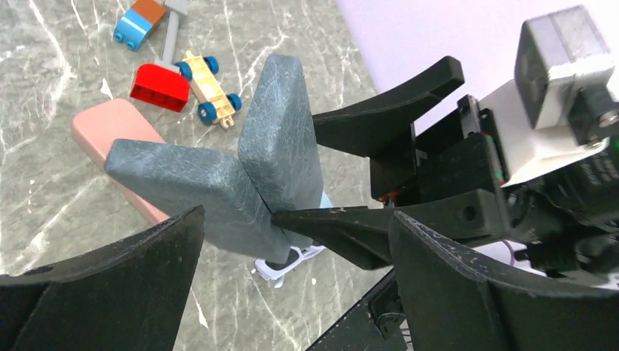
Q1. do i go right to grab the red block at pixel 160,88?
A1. no

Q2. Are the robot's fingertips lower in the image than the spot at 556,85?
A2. yes

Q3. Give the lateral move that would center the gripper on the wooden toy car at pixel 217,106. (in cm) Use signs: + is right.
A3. -12.7

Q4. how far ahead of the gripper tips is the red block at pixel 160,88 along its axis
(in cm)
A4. 25.3

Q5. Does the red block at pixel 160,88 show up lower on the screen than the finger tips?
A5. no

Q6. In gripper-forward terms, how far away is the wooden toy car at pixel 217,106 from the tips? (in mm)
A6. 283

